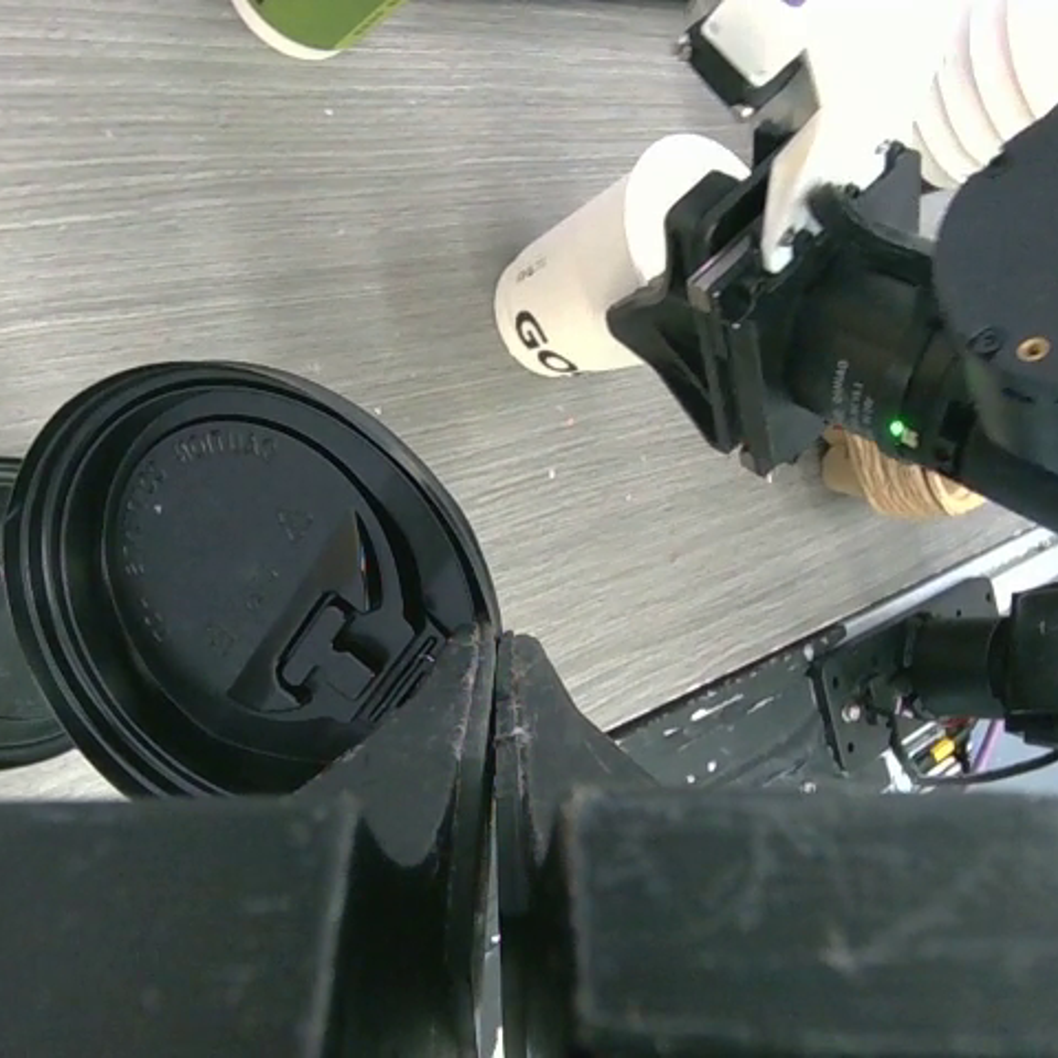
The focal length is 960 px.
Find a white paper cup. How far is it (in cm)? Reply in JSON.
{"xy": [594, 258], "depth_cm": 36.7}
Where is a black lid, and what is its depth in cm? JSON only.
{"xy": [243, 552], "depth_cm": 16.1}
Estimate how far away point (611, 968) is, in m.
0.031
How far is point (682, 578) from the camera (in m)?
0.506
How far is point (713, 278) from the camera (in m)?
0.252
